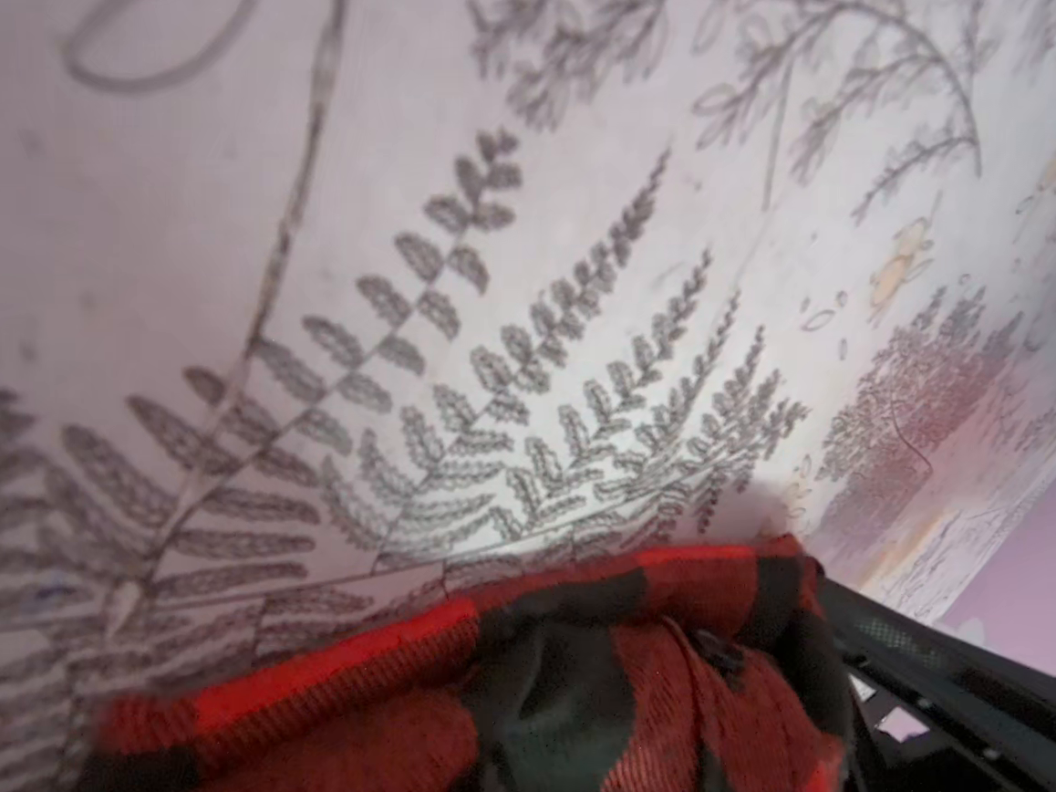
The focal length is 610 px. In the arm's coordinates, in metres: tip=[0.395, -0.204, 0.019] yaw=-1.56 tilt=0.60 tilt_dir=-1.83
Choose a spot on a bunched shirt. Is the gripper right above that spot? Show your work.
Bunched shirt: at (612, 737)
Where the gripper would land: (436, 698)
Offset right in the picture ≈ 0.018 m
Offset up in the picture ≈ 0.004 m
Picture right, in the arm's axes = (cos(yaw), sin(yaw)) = (cos(-1.56), sin(-1.56)) = (0.011, -1.000)
Picture up, in the arm's axes = (-sin(yaw), cos(yaw)) = (1.000, 0.011)
Move = offset right × picture right + offset up × picture up = 0.018 × (0.011, -1.000) + 0.004 × (1.000, 0.011) = (0.004, -0.018) m
Target = tip + move = (0.395, -0.204) + (0.004, -0.018) = (0.399, -0.222) m
Distance to move = √(0.004² + (-0.018)²) = 0.018 m
Lined up (within 0.02 m)? 0.018 < 0.02, so yes
